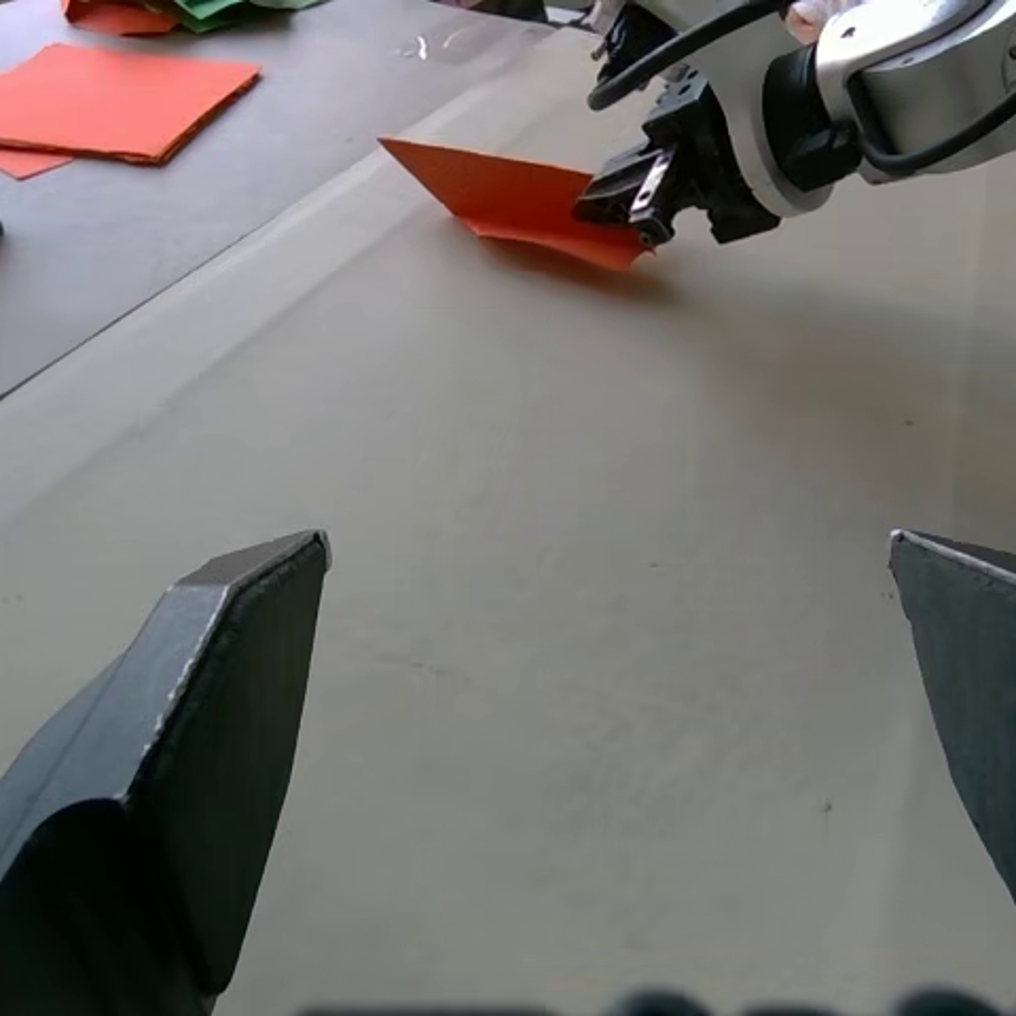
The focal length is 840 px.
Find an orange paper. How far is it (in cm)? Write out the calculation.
Position in the image: (506, 200)
Opposite edges: (503, 237), (523, 161)
Apparent size = √((523 − 503)² + (237 − 161)²) = 79 px
True size ≈ 3.7 cm
Distance from the camera = focal length × true size ÷ apparent size = 840 × 3.7 ÷ 79 = 39.3 cm
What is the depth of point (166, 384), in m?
0.335
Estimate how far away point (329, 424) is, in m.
0.323
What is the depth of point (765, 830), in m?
0.219
